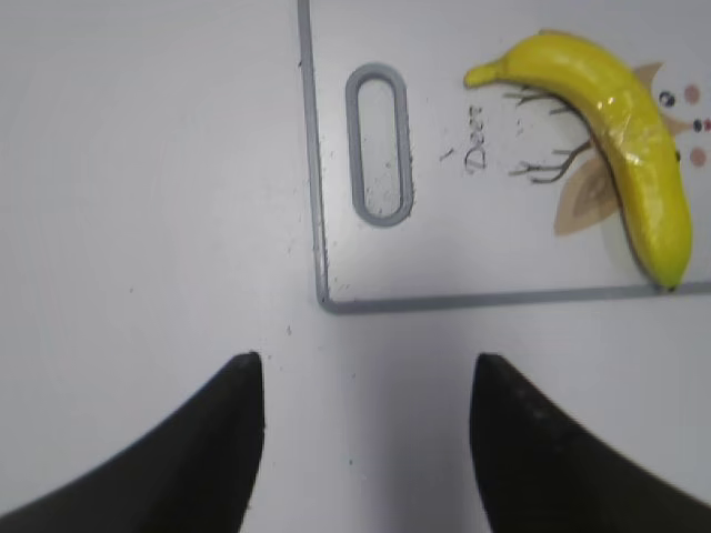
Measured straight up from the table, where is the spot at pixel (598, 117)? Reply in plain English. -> Its height is 31 mm.
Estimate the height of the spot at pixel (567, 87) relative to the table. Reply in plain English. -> Its height is 31 mm.
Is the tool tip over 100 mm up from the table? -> yes
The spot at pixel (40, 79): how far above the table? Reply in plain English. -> Its height is 0 mm.
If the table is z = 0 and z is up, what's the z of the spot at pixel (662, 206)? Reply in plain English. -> It's 36 mm up.
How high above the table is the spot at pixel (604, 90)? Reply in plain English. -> It's 38 mm up.
